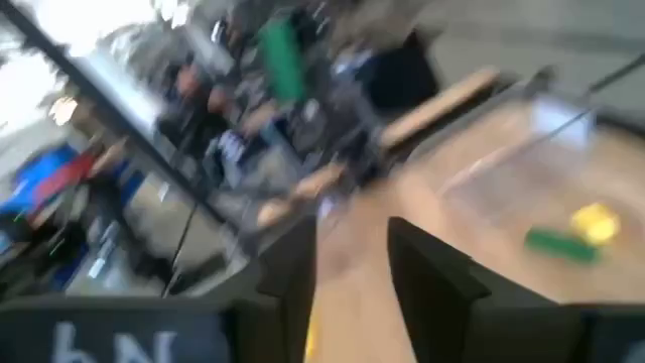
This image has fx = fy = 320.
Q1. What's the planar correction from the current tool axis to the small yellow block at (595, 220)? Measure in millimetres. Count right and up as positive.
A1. (323, -129)

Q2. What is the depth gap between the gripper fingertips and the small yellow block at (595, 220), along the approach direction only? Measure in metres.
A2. 0.250

